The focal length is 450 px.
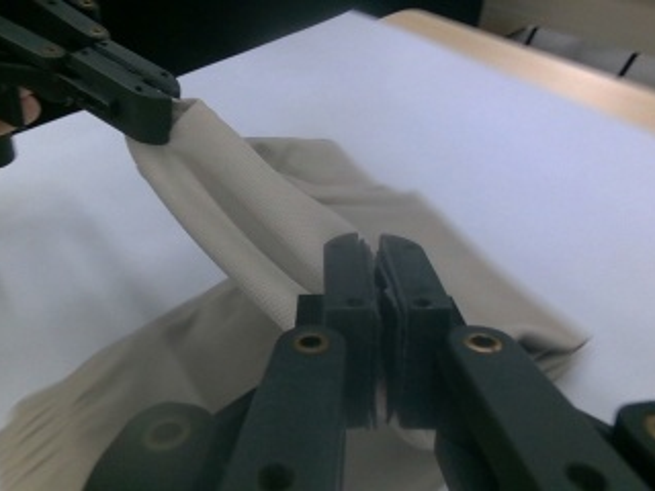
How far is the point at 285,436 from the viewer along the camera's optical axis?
0.168ft

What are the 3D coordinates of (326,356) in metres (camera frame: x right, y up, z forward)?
(0.000, -0.016, 0.065)

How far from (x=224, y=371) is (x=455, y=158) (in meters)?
0.23

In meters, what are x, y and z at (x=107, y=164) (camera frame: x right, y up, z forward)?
(-0.192, 0.071, 0.388)

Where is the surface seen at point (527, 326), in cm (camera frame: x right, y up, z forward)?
(10.5, -4.2, 23.2)

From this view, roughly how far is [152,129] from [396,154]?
219 millimetres

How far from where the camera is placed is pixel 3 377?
0.830 feet

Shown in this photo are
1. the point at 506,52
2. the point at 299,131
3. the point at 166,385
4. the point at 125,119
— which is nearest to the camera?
the point at 125,119

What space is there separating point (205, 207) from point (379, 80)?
321 millimetres

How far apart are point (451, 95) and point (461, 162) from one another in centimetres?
10.3

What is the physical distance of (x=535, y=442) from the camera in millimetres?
49

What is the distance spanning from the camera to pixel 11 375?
253 mm

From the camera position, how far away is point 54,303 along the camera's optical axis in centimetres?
28.7

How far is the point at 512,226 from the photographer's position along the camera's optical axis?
287 millimetres

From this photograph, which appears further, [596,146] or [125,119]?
[596,146]

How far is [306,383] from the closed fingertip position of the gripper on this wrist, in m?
0.06

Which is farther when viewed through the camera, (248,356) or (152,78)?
(248,356)

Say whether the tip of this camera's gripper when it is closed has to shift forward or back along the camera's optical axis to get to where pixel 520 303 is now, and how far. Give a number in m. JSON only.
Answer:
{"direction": "forward", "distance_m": 0.131}

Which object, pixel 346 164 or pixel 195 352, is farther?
pixel 346 164

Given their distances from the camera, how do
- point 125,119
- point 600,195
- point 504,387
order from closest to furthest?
1. point 504,387
2. point 125,119
3. point 600,195

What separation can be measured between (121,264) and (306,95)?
23.8cm

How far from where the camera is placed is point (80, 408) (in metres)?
0.23

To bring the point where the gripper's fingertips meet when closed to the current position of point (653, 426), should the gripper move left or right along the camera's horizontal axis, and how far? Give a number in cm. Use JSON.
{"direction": "right", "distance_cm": 3.1}

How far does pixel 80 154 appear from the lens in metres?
0.41

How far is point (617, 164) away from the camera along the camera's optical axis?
1.037 ft

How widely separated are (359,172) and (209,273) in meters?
0.13

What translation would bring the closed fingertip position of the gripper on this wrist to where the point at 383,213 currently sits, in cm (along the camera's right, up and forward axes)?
(2.9, 2.8, 18.8)
